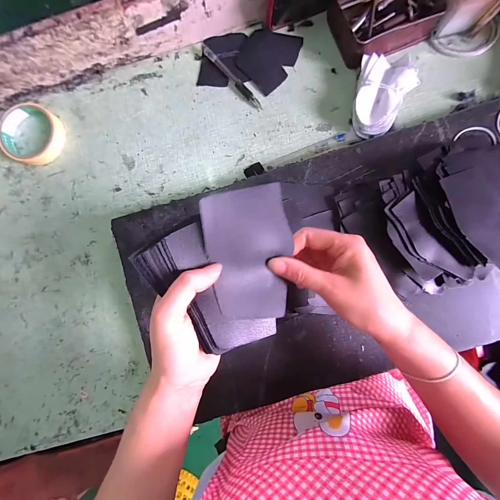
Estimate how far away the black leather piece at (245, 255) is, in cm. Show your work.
Opposite edges: (238, 189), (263, 318)
Actual size across the view ≈ 11.4 cm
Size in pixels = √((263 − 238)² + (318 − 189)²) = 131 px
Focal length ≈ 260 px
Distance from the camera = focal length × actual size ÷ size in pixels = 260 × 11.4 ÷ 131 = 22.6 cm
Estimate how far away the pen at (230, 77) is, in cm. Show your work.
Opposite edges: (201, 46), (261, 108)
Actual size across the view ≈ 12.8 cm
Size in pixels = √((261 − 201)² + (108 − 46)²) = 86 px
Distance from the camera = focal length × actual size ÷ size in pixels = 260 × 12.8 ÷ 86 = 38.7 cm
